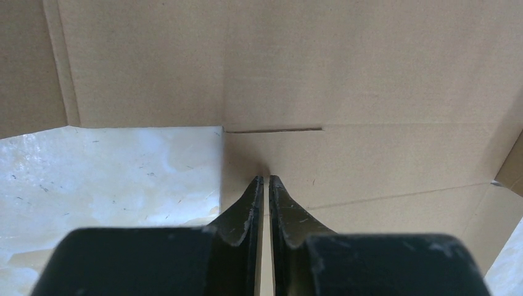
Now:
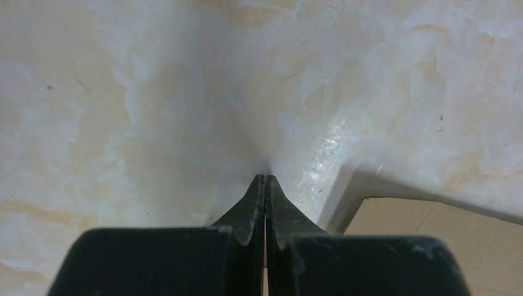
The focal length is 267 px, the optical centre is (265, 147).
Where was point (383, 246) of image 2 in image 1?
on the gripper
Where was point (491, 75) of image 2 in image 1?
out of view
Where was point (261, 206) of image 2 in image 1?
on the gripper
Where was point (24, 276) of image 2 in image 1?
out of view
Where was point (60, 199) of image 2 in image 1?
out of view
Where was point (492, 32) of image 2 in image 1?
out of view
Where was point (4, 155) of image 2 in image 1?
out of view
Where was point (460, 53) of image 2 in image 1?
out of view
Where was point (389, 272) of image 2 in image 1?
on the gripper
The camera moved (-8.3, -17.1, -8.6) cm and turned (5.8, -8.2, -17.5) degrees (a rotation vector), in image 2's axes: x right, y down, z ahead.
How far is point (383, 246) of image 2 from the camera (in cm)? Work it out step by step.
In image 1: it moves with the camera, so can't triangulate
Estimated depth ≈ 3.2 cm
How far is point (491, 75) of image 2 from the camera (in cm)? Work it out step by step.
In image 1: out of view, so can't triangulate
Estimated depth ≈ 13.9 cm
